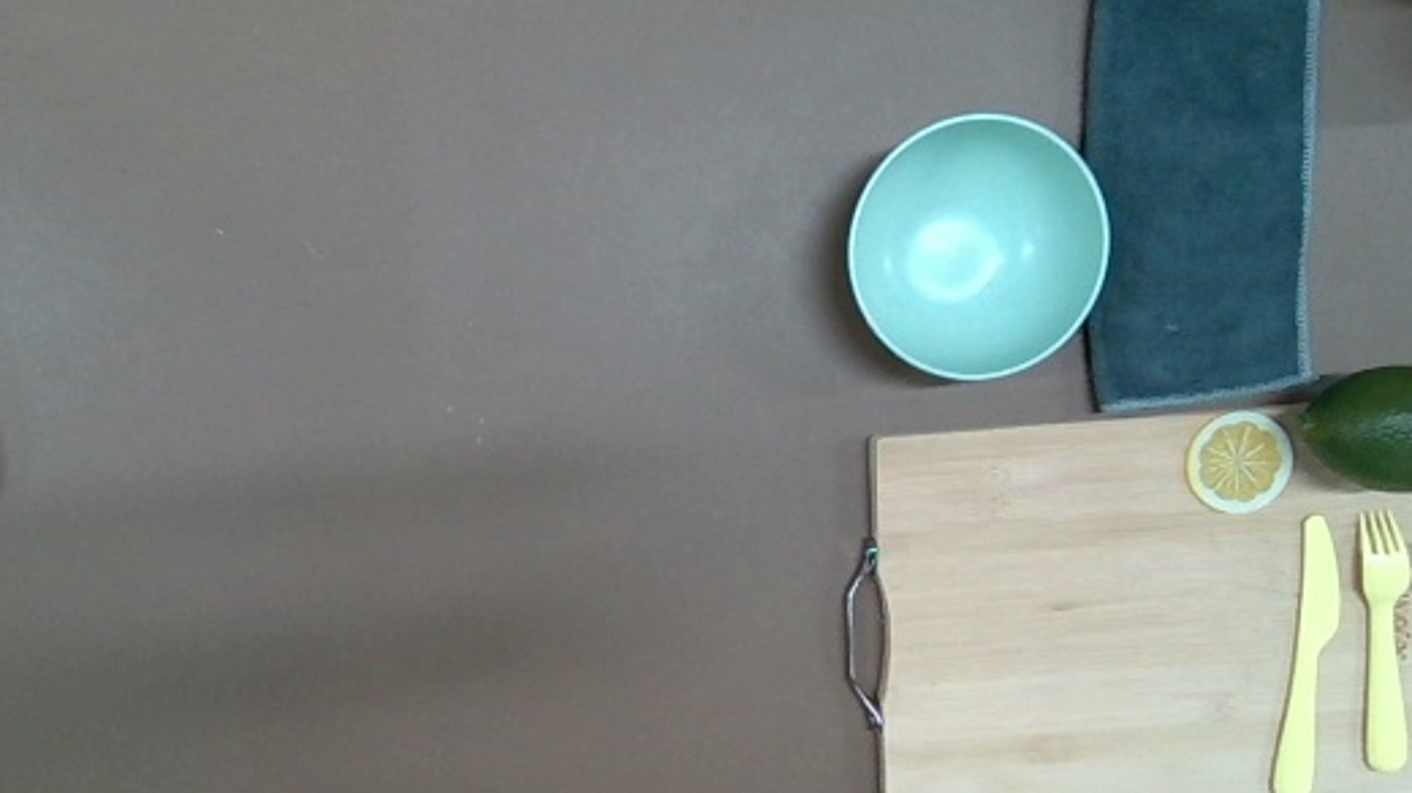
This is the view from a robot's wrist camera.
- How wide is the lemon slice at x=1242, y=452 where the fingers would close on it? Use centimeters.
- 5.8 centimeters
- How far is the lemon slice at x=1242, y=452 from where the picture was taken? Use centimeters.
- 58.5 centimeters
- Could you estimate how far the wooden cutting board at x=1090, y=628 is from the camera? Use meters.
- 0.607 meters
